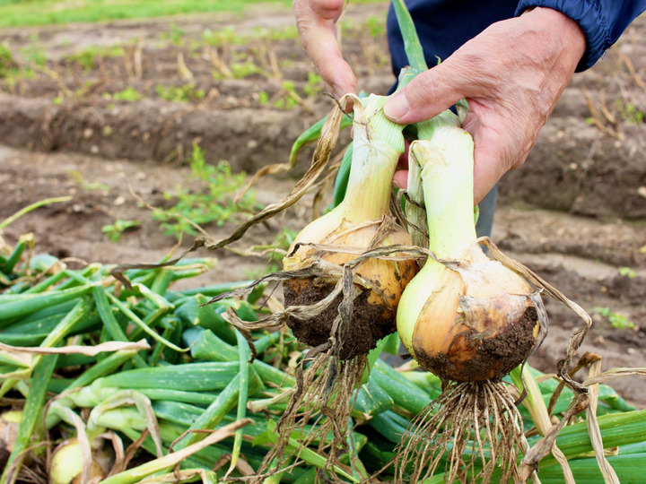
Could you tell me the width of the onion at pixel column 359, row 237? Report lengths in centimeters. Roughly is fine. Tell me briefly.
The onion at pixel column 359, row 237 is roughly 7cm across.

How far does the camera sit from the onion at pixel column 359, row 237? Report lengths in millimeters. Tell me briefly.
Looking through the camera, the onion at pixel column 359, row 237 is about 502mm away.

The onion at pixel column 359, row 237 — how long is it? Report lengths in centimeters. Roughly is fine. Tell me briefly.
Measured end to end, the onion at pixel column 359, row 237 is approximately 17cm.

